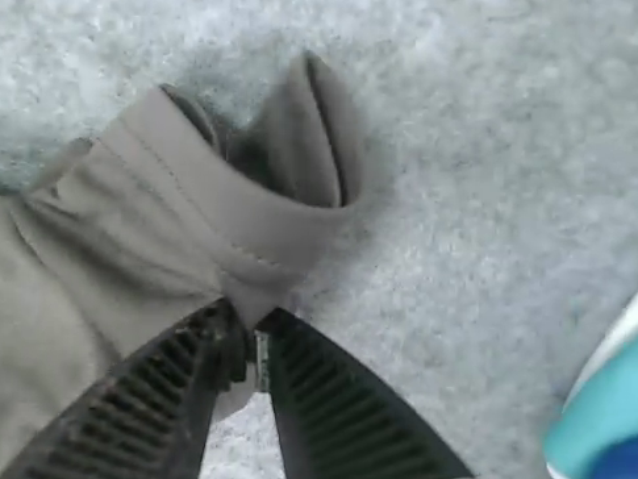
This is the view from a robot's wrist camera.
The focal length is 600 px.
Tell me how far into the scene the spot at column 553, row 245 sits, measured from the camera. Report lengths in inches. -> 6.5 in
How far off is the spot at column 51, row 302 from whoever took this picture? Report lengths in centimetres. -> 15.8 cm
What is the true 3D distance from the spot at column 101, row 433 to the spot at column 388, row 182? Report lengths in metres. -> 0.094 m
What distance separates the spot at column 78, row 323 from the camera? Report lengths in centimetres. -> 15.9 cm
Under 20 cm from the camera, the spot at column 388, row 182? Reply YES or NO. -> YES
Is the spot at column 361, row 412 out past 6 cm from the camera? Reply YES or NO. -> YES
